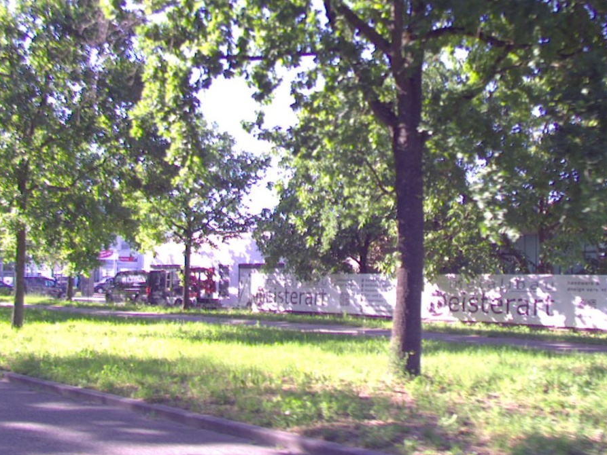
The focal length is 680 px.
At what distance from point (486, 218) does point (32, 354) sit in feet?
26.1

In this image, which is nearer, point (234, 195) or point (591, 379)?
point (591, 379)

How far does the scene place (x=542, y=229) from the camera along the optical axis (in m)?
23.5

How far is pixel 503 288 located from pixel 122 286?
24970 mm

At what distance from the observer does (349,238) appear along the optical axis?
85.6 ft

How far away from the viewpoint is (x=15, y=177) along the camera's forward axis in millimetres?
17184

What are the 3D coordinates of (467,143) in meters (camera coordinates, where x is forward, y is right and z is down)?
(8.39, 2.05, -1.01)

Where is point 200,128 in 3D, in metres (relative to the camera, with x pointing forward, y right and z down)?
(11.69, -1.73, -1.63)

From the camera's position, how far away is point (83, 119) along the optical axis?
16284mm

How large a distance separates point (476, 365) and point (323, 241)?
15.0 metres

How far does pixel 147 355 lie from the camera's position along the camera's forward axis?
1214 cm

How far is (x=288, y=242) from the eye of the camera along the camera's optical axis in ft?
94.0

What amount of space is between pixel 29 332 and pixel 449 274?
1358 cm

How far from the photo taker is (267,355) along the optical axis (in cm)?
1208

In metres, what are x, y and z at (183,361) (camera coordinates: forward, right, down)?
(11.10, -1.95, 2.14)

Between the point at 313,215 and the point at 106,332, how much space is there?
1094cm

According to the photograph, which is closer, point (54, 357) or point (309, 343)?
point (54, 357)

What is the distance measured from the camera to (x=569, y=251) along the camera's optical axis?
19443 mm

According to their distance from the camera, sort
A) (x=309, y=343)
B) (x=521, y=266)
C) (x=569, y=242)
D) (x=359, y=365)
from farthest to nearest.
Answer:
(x=521, y=266)
(x=569, y=242)
(x=309, y=343)
(x=359, y=365)

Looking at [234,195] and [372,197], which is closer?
[372,197]

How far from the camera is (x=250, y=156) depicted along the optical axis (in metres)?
32.5

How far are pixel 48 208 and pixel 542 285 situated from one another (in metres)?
14.5

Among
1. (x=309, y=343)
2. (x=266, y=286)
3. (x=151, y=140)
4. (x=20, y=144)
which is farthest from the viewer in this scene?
(x=266, y=286)
